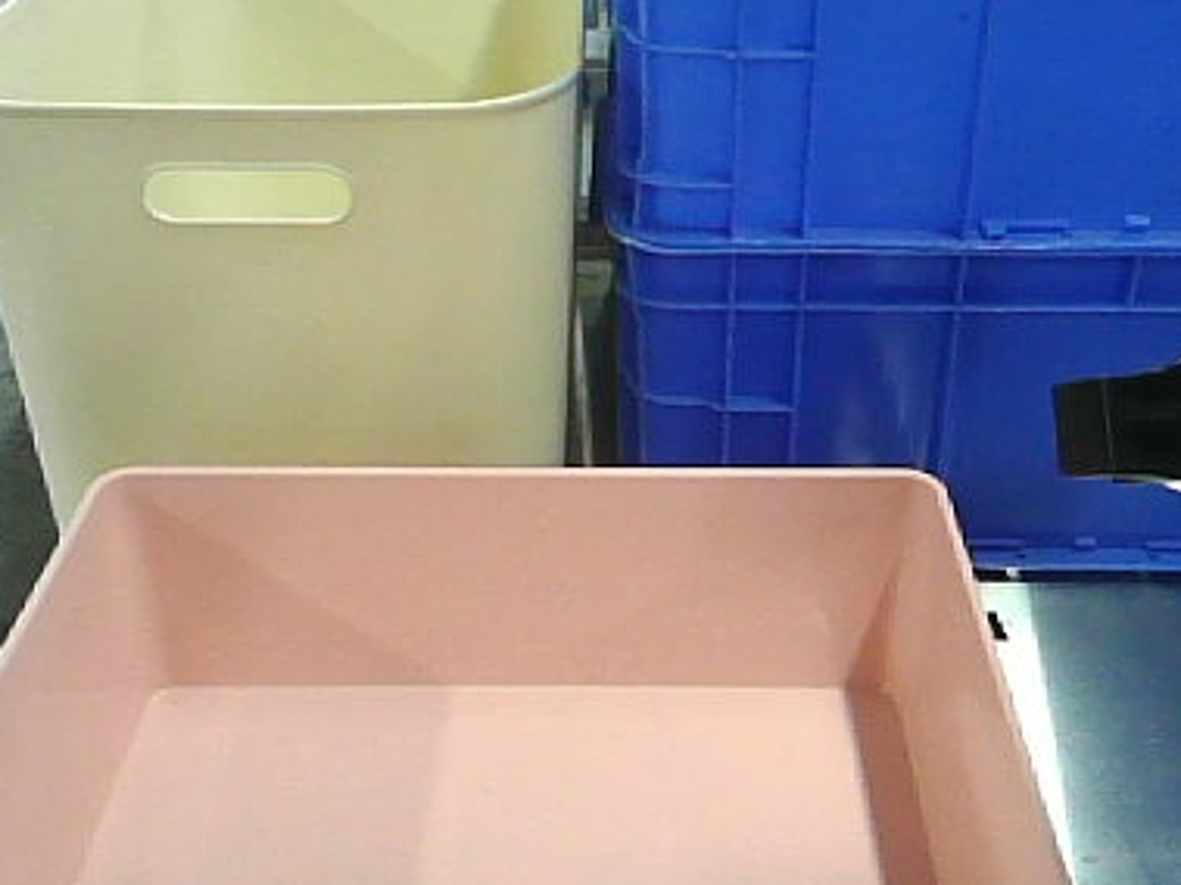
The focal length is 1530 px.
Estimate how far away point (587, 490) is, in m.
0.584
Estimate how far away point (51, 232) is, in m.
0.591
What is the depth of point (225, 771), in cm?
58.2
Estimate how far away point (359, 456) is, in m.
0.638
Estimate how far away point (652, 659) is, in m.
0.613
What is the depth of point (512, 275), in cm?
60.8
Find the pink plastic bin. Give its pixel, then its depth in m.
(528, 749), 0.589 m
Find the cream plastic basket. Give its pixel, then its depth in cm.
(253, 182), 94.7 cm
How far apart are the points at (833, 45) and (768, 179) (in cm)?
6.0
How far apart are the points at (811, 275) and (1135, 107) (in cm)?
14.2
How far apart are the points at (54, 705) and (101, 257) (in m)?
0.171
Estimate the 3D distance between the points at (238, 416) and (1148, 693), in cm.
38.8
